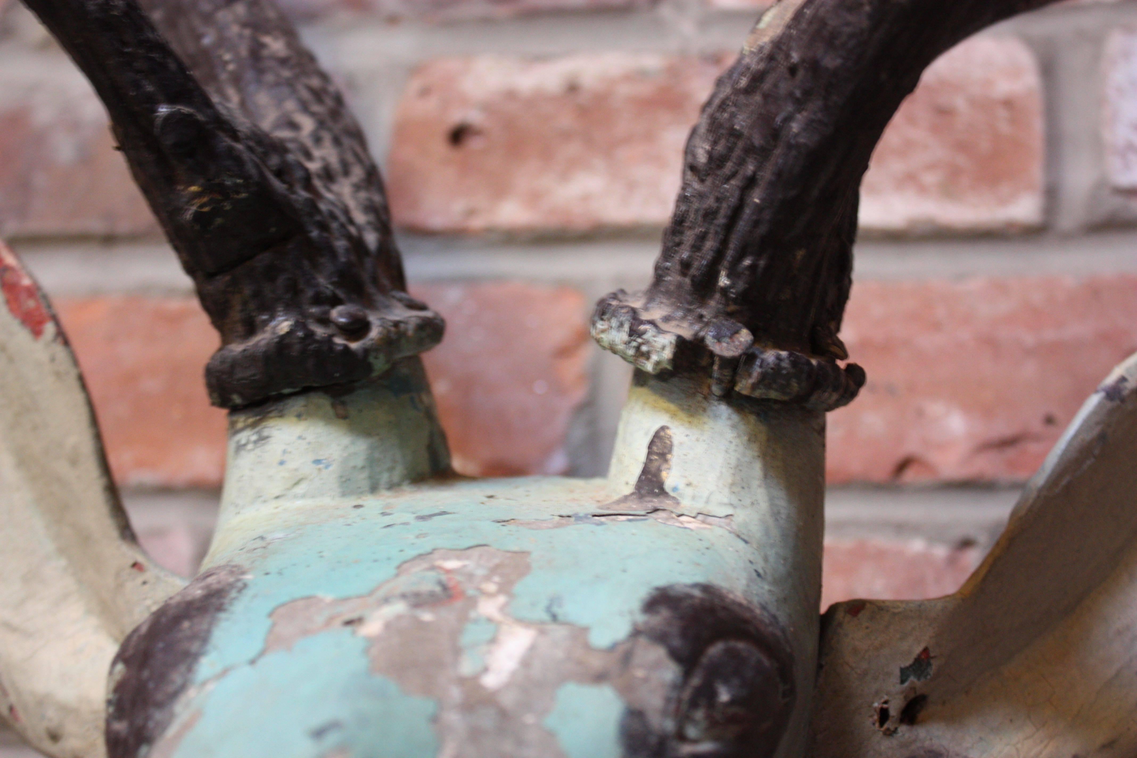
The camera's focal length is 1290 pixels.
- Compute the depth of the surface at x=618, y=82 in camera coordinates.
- Approx. 40.8 cm.
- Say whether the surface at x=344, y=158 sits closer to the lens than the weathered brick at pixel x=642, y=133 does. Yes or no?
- Yes.
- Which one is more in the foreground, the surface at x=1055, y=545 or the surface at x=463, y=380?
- The surface at x=1055, y=545.
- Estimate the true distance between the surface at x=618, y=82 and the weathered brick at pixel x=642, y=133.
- Approx. 1.8 cm.
